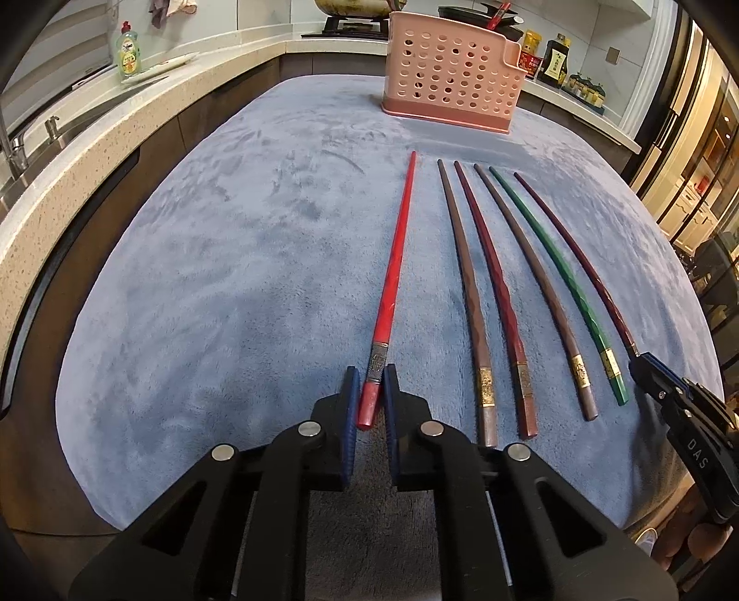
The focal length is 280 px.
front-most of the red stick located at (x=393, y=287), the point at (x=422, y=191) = the red stick located at (x=393, y=287)
